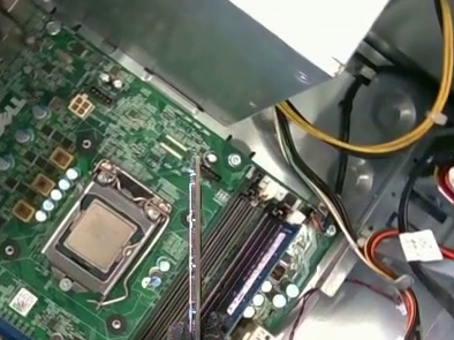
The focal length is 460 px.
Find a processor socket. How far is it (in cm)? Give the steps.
Pixel: (116, 220)
Edges: (74, 281), (140, 184)
Apparent size = √((140 − 74)² + (281 − 184)²) = 117 px
True size ≈ 6.7 cm
Distance = focal length × true size / apparent size = 460 × 6.7 / 117 = 26.3 cm
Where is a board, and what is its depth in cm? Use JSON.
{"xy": [55, 95], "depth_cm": 26.7}
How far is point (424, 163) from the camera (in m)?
0.256
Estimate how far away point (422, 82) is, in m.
0.291
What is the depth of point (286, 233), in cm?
25.1
